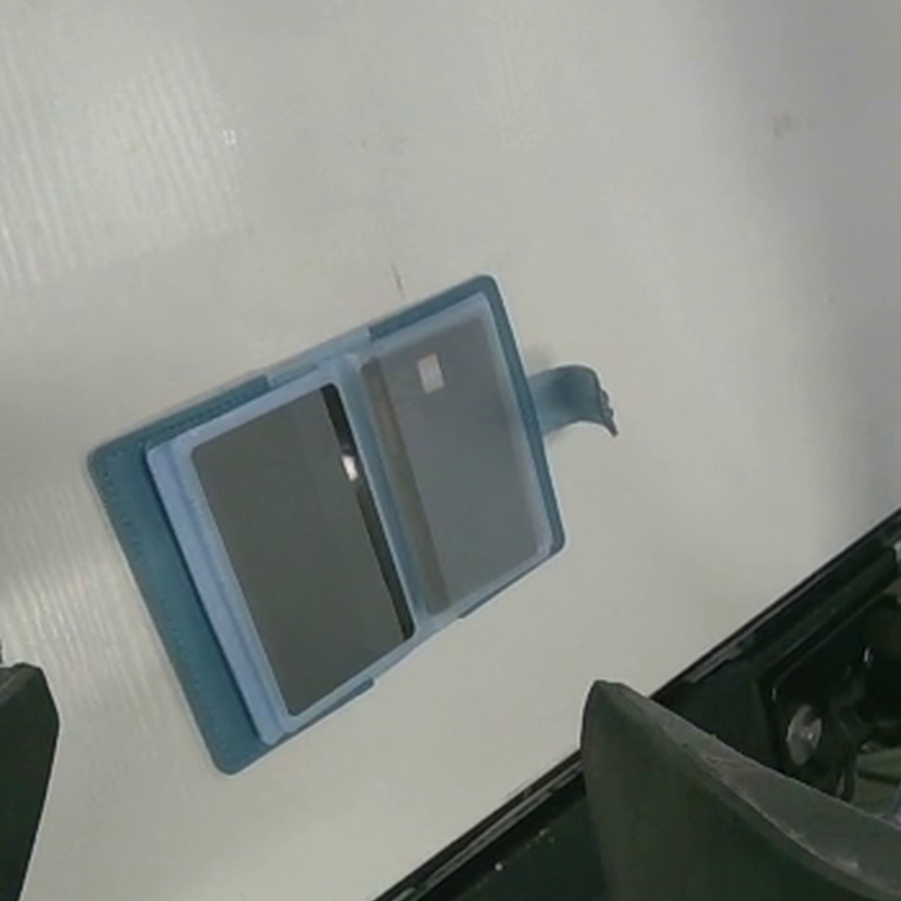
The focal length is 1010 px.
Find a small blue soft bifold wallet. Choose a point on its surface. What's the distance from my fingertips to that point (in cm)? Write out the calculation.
Where the fingertips would meet: pixel (313, 691), depth ≈ 15.0 cm
Small blue soft bifold wallet: pixel (319, 514), depth ≈ 29.7 cm
Forward = object depth - fingertip depth = 29.7 - 15.0 = 14.7 cm
Right of the fingertips ≈ -0.3 cm
Down from the fingertips ≈ -3.6 cm
Distance = √(forward² + right² + down²) = √(14.7² + (-0.3)² + (-3.6)²) = 15.1 cm
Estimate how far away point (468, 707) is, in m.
0.355
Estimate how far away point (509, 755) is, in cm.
37.0
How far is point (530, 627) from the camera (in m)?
0.370
